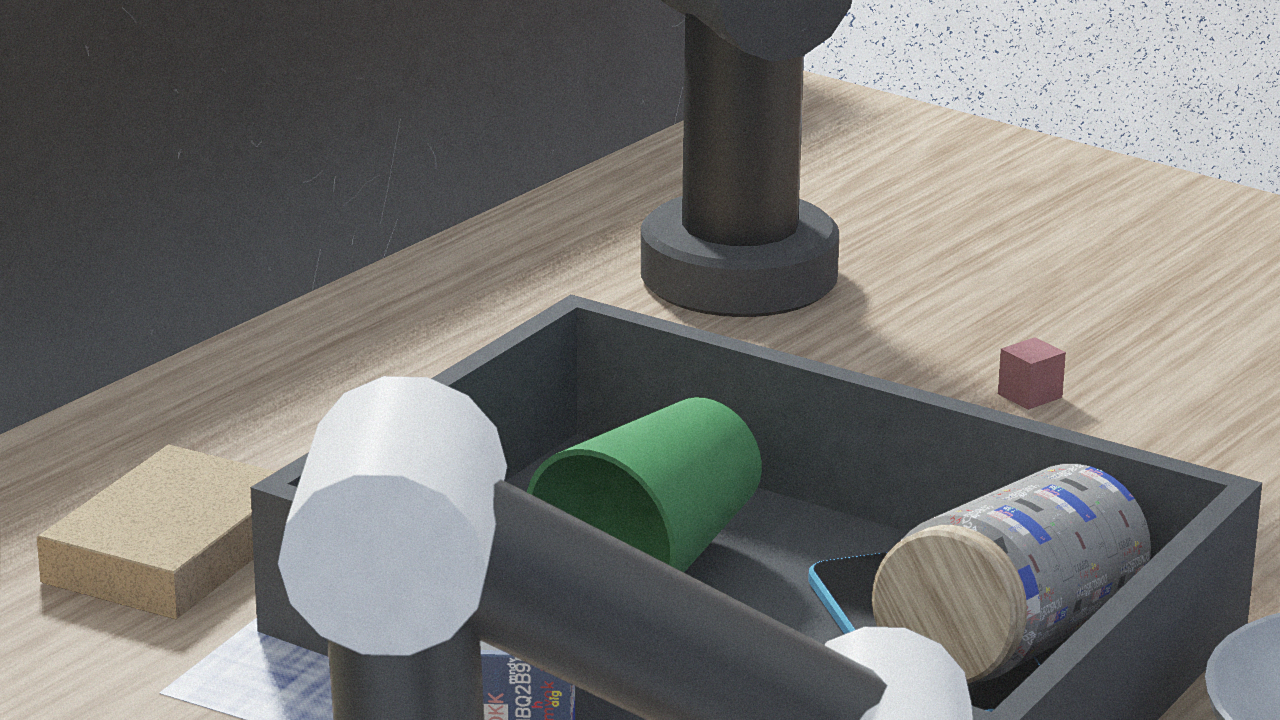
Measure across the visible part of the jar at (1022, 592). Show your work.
True span: about 7.1 cm
Edges: (971, 501), (1052, 645)
Span in the image = sqrt((1052 - 971)^2 + (645 - 501)^2) = 165 px
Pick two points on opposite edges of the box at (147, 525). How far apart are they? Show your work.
True span: about 8.6 cm
Edges: (78, 508), (252, 551)
Span in the image = sqrt((252 - 78)^2 + (551 - 508)^2) = 179 px
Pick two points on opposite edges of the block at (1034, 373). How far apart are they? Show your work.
True span: about 3.4 cm
Edges: (999, 371), (1063, 375)
Span in the image = sqrt((1063 - 999)^2 + (375 - 371)^2) = 64 px
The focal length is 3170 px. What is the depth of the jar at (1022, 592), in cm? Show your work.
Depth = focal length * true span / span in the image = 3170 * 7.1 / 165 = 136.4 cm
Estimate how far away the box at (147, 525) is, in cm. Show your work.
Depth = focal length * true span / span in the image = 3170 * 8.6 / 179 = 152.3 cm
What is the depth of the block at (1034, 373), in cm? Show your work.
Depth = focal length * true span / span in the image = 3170 * 3.4 / 64 = 168.4 cm
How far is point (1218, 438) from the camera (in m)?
1.656
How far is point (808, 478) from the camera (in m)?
1.573
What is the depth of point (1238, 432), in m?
1.663
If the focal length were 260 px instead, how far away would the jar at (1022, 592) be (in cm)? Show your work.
Depth = focal length * true span / span in the image = 260 * 7.1 / 165 = 11.2 cm
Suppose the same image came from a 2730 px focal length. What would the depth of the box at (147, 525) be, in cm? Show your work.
Depth = focal length * true span / span in the image = 2730 * 8.6 / 179 = 131.2 cm
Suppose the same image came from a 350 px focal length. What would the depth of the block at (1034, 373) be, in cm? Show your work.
Depth = focal length * true span / span in the image = 350 * 3.4 / 64 = 18.6 cm
